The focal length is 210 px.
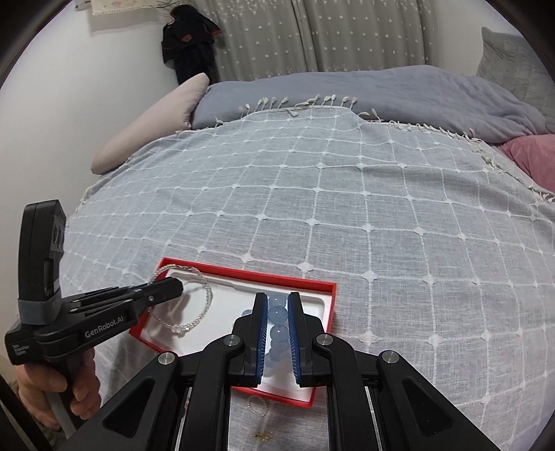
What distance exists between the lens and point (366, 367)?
0.205ft

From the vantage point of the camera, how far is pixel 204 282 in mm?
200

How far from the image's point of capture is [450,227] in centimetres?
22.4

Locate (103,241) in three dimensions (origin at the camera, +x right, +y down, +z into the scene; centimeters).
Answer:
(-39.7, -0.6, 36.6)

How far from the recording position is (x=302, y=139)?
451mm

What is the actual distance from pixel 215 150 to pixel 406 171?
1.496 ft

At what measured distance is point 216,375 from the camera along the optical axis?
57mm

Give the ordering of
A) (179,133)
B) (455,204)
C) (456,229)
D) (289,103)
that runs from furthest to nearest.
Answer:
(179,133) → (289,103) → (455,204) → (456,229)

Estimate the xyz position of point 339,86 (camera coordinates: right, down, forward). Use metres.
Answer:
(0.223, -0.572, 0.599)

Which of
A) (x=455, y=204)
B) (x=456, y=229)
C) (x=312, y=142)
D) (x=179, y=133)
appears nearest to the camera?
(x=456, y=229)

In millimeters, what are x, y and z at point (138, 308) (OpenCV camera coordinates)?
(-107, 49, 133)

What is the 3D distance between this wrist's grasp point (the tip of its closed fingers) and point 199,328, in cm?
9.4

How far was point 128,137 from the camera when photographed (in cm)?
65.2

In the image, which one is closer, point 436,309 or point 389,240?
point 436,309

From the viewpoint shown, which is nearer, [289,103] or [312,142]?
[312,142]

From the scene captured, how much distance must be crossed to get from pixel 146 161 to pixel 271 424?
2.537ft

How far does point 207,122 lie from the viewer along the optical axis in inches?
26.13

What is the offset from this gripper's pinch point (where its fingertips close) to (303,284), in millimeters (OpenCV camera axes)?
(18, -5, 35)

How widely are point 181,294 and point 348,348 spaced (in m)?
0.181

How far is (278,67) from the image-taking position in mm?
1583

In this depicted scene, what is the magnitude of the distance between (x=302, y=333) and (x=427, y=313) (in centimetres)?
17.0

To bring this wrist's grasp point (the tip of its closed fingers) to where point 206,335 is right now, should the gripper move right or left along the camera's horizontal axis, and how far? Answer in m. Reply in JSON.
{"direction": "left", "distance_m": 0.065}

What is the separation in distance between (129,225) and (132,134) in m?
0.581

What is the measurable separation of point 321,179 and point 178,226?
0.249m

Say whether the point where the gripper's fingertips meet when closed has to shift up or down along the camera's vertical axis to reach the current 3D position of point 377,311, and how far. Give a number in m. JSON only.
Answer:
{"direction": "down", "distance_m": 0.030}

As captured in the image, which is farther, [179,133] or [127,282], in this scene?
[179,133]

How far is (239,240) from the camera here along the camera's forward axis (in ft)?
0.914
